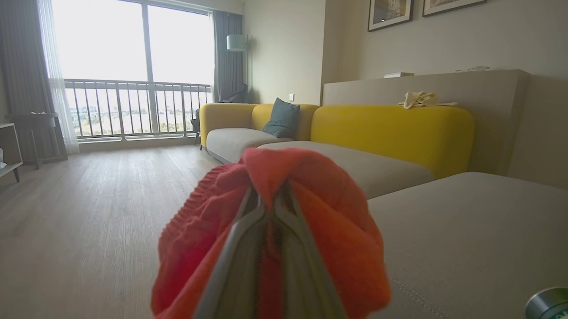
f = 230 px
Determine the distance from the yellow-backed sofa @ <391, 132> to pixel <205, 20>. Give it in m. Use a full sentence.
Going straight from the yellow-backed sofa @ <391, 132> to pixel <205, 20> covers 3.22 meters.
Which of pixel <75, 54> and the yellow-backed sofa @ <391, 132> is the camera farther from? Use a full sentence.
Ranking pixel <75, 54> and the yellow-backed sofa @ <391, 132> by depth, the farther comes out as pixel <75, 54>.
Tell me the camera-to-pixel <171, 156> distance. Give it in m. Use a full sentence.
The depth of pixel <171, 156> is 2.71 meters.
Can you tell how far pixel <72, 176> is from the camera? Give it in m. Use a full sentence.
The estimated depth of pixel <72, 176> from the camera is 1.94 meters.
